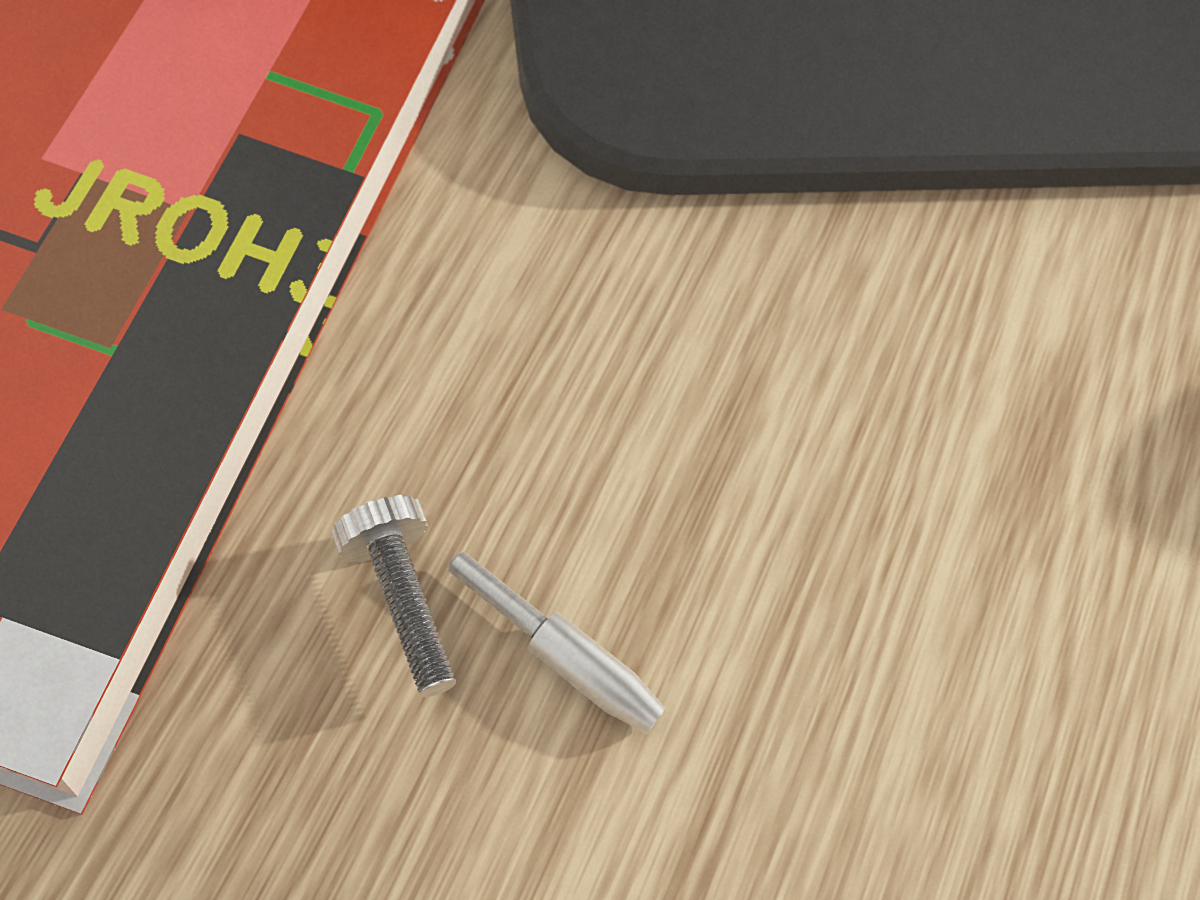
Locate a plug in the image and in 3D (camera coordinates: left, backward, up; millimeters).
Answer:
(566, 649), at (5, -220, -30)

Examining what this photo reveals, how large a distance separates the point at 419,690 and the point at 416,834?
2.1 cm

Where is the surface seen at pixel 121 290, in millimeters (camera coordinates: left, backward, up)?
(74, -225, 25)

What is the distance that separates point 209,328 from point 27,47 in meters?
0.063

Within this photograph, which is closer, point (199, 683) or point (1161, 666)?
point (199, 683)

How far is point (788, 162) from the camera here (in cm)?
26.4

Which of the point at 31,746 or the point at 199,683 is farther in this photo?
the point at 199,683

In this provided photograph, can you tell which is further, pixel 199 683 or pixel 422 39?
pixel 422 39

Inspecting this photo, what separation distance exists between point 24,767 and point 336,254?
0.097m

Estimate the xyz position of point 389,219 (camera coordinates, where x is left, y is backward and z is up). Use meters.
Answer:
(0.038, -0.259, 0.041)

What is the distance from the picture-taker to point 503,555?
0.766 ft

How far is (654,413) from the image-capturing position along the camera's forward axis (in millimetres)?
248

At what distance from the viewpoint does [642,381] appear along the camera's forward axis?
0.251 metres

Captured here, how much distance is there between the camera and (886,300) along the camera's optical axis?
265 millimetres

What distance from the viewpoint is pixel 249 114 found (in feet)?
0.797

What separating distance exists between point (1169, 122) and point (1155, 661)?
0.107 metres

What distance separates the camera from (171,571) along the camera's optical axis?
215 millimetres

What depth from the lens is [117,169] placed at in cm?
23.5
